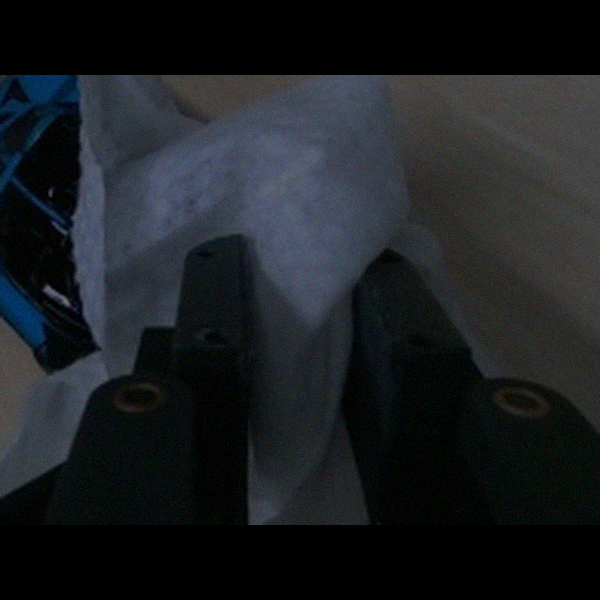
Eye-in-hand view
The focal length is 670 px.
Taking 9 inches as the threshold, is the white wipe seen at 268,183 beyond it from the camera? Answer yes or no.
No
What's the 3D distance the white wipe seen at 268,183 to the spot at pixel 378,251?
Straight-line distance, the white wipe seen at 268,183 to the spot at pixel 378,251: 0.7 inches.
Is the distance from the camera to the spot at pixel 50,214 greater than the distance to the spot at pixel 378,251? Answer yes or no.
Yes
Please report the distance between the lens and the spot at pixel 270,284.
The distance from the camera to the spot at pixel 270,284 comes out to 3.6 inches.
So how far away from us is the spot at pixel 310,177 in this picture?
Measured from the camera, the spot at pixel 310,177 is 3.7 inches away.
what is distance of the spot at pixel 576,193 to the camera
Relative to the camera, the spot at pixel 576,193 sits at a depth of 4.9 inches.
